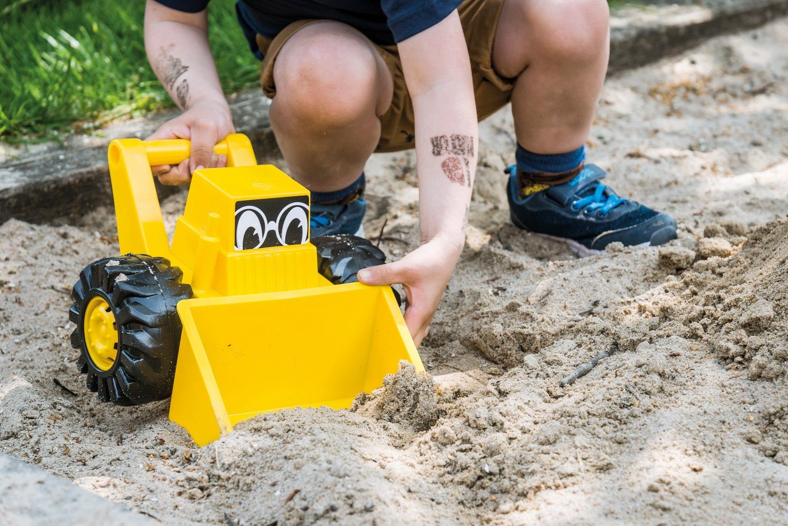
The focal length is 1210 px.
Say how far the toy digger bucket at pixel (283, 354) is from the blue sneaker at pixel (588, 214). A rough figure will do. Roughly 0.4 meters.
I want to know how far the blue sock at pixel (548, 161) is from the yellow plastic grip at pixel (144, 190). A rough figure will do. Roughly 0.5 meters.
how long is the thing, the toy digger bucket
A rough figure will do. Roughly 0.2 meters.
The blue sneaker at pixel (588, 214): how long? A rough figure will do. Roughly 0.2 meters.
